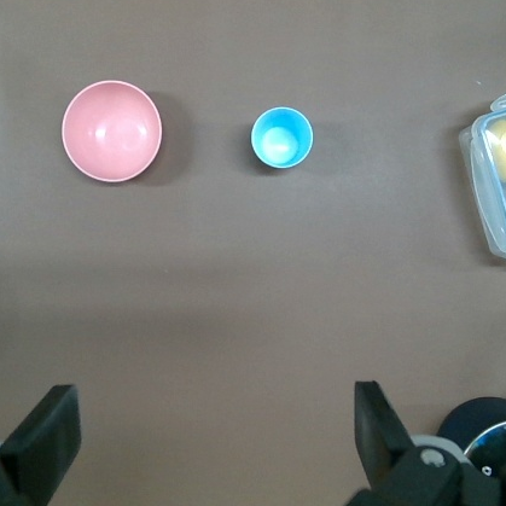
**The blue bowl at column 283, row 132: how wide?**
8.1 centimeters

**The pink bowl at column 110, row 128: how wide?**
13.2 centimeters

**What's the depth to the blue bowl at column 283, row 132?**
65.4 centimeters

